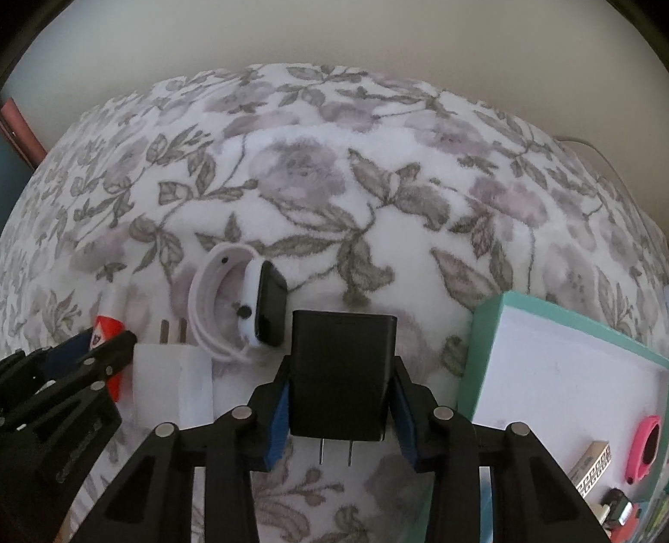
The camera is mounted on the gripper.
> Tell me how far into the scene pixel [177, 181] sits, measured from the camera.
roughly 17.7 cm
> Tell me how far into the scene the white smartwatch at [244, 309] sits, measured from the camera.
roughly 10.1 cm
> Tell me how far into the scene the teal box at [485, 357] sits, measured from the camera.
roughly 9.5 cm
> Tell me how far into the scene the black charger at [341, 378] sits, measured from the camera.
roughly 9.3 cm
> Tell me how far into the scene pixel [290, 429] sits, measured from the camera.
roughly 9.1 cm
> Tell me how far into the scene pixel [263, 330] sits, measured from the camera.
roughly 10.7 cm
